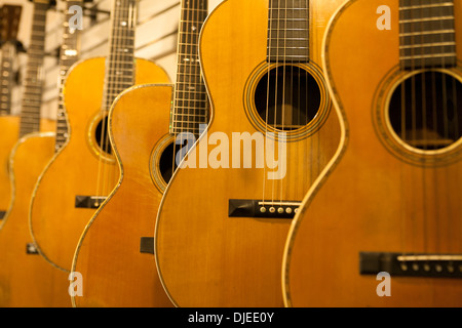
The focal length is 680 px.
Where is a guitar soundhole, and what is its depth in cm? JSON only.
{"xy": [287, 97], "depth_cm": 106.5}
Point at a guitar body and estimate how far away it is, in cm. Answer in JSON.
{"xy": [127, 208], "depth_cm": 119.4}
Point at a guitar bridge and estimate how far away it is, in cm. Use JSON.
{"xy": [262, 208], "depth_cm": 100.5}
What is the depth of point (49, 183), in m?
1.378
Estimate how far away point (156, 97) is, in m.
1.229
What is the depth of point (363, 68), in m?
0.899
